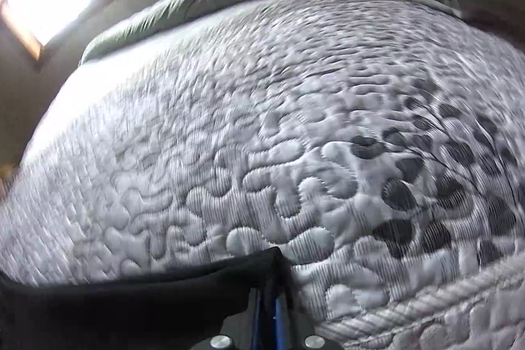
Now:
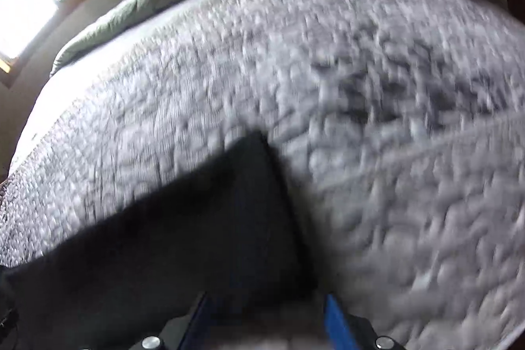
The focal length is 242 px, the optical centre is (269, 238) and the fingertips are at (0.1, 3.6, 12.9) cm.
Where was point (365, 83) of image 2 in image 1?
[417, 181]
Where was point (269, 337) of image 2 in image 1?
out of view
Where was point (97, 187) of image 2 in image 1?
[88, 238]
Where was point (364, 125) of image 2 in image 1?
[404, 256]
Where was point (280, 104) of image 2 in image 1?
[303, 205]
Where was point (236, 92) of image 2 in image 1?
[249, 170]
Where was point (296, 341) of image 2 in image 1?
out of view
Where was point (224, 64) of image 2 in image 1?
[241, 115]
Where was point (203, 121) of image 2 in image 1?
[205, 203]
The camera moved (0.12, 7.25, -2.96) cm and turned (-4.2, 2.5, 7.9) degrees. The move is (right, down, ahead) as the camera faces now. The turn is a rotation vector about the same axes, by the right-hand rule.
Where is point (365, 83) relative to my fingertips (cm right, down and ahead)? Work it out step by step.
Match in image 1: (417, 181)
Lens distortion: too large to triangulate
Depth: about 16.0 cm
Right of the camera: about 8.0 cm
Down from the camera: about -12.9 cm
From the fingertips = (right, down, depth) - fingertips = (8.0, -12.9, 16.0) - (0.1, 3.6, 12.9) = (7.9, -16.5, 3.1) cm
If I closed now, would that point be between the fingertips? no
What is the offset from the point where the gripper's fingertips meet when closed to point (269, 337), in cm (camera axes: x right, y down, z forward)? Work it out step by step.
Match in image 1: out of view, so can't triangulate
Depth: about 14.2 cm
Right of the camera: about 0.0 cm
Down from the camera: about 6.2 cm
From the fingertips = (right, down, depth) - fingertips = (0.0, 6.2, 14.2) - (0.1, 3.6, 12.9) = (-0.1, 2.6, 1.3) cm
If I closed now, would that point be between the fingertips? no
